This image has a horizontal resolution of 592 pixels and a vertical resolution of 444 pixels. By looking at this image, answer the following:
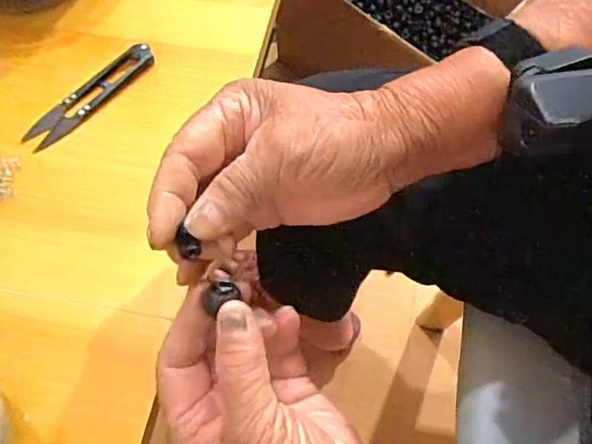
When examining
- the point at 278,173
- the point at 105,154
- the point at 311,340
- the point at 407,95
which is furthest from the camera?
the point at 311,340

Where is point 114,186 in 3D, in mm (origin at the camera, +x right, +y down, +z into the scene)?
(-113, -22, 341)

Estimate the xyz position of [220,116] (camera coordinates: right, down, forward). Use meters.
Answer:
(-0.034, -0.048, 0.247)

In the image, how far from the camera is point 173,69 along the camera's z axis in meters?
0.383

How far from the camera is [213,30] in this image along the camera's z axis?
15.62 inches

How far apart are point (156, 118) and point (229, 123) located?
135 millimetres

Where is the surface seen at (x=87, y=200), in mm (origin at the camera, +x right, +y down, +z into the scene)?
(-128, -13, 337)

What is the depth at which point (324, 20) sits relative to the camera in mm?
825

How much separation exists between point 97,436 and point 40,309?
0.259 feet

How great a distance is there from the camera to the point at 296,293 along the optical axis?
25.76 inches

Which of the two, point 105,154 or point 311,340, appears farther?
point 311,340

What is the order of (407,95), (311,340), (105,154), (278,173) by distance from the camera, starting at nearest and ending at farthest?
(278,173) → (407,95) → (105,154) → (311,340)

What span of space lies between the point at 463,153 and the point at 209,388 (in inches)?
6.67

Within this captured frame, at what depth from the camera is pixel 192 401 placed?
0.835 feet

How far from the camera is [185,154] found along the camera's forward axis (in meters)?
0.240

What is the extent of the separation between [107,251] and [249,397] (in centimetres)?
14.3

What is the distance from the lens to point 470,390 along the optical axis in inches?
15.64

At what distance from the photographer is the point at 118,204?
0.336m

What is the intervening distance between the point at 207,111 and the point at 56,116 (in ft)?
0.543

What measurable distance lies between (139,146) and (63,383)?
150 mm

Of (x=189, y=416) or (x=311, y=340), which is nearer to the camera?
(x=189, y=416)

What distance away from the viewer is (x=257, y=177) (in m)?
0.233

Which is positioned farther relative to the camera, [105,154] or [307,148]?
[105,154]
